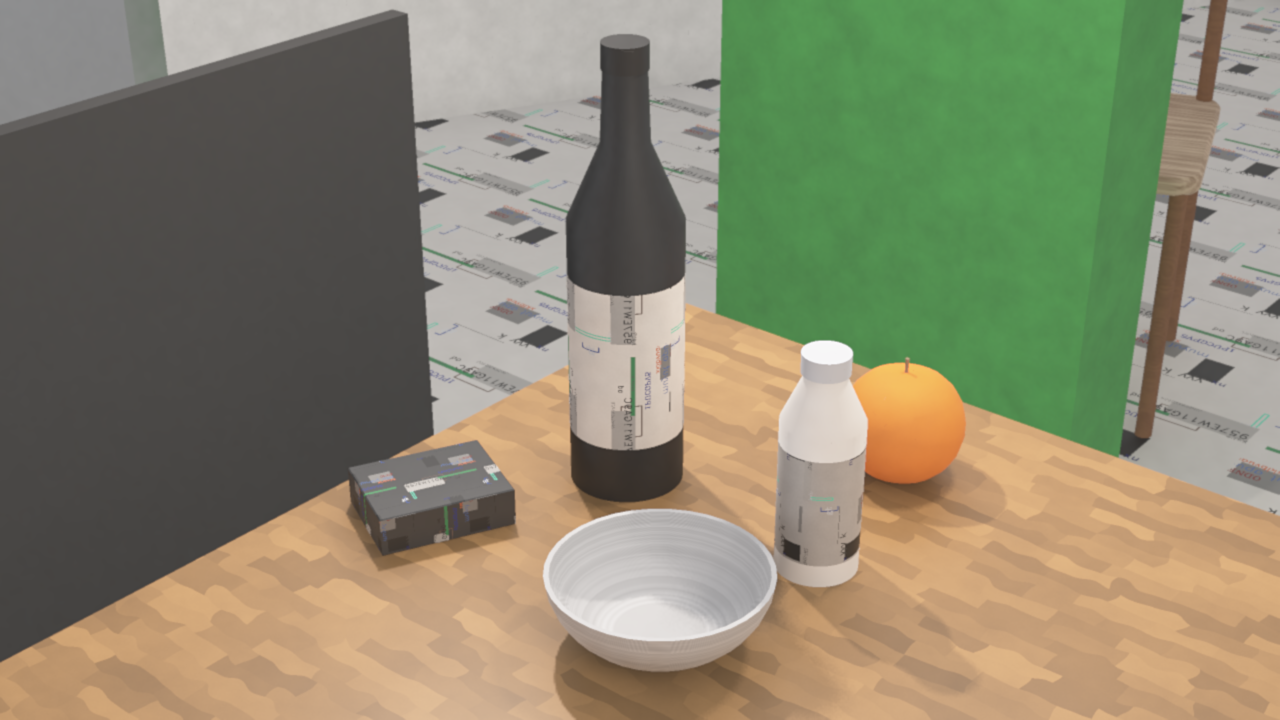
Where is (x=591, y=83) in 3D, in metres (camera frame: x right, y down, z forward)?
(-0.122, -0.693, 4.467)

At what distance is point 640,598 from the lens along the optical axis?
1068 millimetres

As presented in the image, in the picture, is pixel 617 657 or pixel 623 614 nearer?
pixel 617 657

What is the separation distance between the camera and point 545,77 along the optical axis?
4.41 m

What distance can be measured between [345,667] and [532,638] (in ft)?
0.36

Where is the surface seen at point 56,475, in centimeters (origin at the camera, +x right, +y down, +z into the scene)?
(-46.3, 9.2, 141.4)

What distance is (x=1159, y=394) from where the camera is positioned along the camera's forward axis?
308.6cm

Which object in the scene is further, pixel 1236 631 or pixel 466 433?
pixel 466 433

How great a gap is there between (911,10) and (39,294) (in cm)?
127.4

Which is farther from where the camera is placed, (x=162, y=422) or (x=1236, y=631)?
(x=162, y=422)

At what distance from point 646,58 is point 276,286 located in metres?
0.58

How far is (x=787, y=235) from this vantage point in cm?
252.8

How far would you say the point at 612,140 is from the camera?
1082mm

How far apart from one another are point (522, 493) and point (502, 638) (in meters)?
0.16

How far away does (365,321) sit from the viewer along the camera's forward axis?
5.346 ft

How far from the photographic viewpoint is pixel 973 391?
2.41 meters

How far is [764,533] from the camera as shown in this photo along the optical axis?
1.14m

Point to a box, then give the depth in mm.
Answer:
[431, 497], 1127 mm
